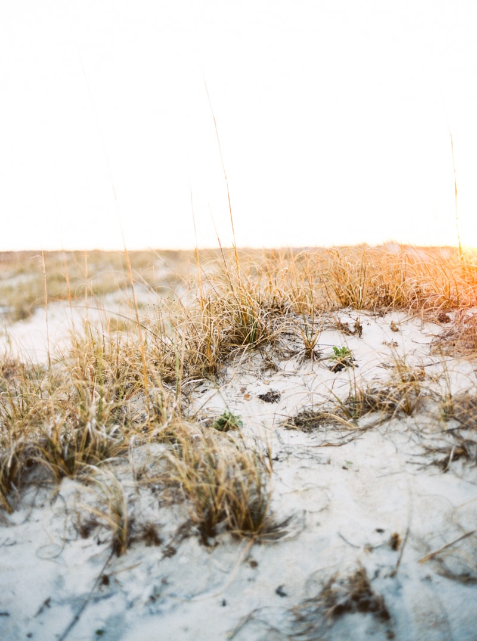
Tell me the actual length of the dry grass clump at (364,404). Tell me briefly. Lengthwise, the dry grass clump at (364,404) comes in at around 0.68 m.
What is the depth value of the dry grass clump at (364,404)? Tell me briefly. The dry grass clump at (364,404) lies at roughly 2.11 m from the camera.
